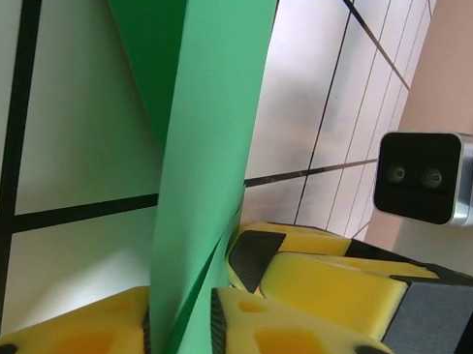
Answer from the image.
the paper at [211, 75] alignment move from the gripper axis:
right: 0.5 centimetres and up: 5.3 centimetres
depth of the paper at [211, 75]:
7.9 centimetres
